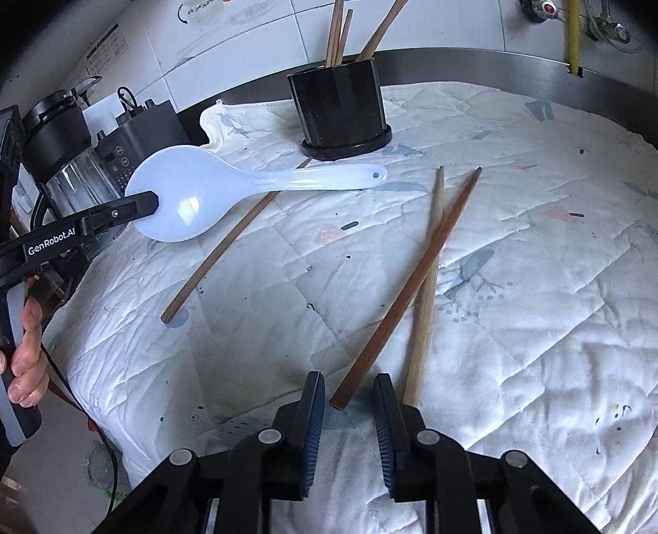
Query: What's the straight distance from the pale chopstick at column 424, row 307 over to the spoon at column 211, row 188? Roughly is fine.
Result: 17 cm
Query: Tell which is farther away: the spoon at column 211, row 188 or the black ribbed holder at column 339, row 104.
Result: the black ribbed holder
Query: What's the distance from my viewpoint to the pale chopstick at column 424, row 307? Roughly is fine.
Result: 14 cm
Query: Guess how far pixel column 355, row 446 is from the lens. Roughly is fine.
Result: 10 cm
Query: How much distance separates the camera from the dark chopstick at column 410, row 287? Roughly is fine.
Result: 15 cm
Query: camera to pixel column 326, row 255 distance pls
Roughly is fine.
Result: 19 cm
